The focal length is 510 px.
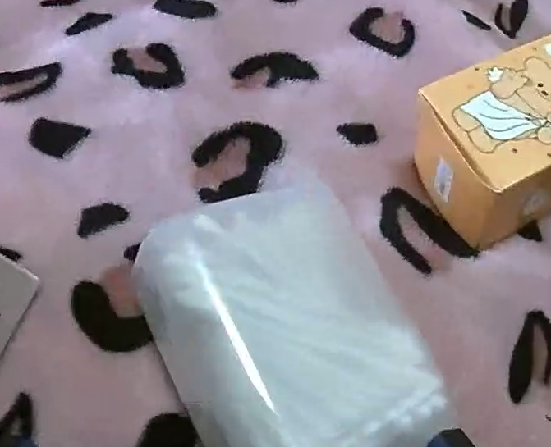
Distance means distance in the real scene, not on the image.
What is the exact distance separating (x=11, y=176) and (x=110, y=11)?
98 millimetres

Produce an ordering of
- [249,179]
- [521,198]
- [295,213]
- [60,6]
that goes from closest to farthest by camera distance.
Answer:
[295,213] < [521,198] < [249,179] < [60,6]

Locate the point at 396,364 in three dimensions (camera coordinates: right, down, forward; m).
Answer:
(0.029, 0.032, 0.113)

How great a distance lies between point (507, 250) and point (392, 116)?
68 mm

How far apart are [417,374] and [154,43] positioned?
0.17 meters

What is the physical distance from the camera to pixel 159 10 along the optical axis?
213 mm

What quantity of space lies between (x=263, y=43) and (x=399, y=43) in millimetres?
60

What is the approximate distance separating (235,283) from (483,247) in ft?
0.33

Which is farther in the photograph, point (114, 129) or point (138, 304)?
point (114, 129)

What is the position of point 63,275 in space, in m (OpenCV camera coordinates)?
(-0.067, 0.015, 0.149)

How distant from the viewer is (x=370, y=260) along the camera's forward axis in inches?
5.30

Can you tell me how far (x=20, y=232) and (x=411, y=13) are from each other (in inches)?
7.57

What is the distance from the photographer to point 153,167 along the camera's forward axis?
0.17 meters

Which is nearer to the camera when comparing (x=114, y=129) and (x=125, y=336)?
(x=125, y=336)

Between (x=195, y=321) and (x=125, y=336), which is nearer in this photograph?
(x=195, y=321)

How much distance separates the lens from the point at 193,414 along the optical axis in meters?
0.13

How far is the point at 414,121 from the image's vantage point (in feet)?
0.64

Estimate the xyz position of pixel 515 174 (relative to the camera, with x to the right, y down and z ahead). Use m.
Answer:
(0.072, -0.017, 0.139)

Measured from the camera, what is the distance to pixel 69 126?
176 millimetres

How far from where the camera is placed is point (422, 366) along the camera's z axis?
115 millimetres

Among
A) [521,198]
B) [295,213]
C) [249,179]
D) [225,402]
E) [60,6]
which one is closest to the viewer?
[225,402]

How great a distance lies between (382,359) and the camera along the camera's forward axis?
0.370 feet

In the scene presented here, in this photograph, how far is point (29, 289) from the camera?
5.61 inches
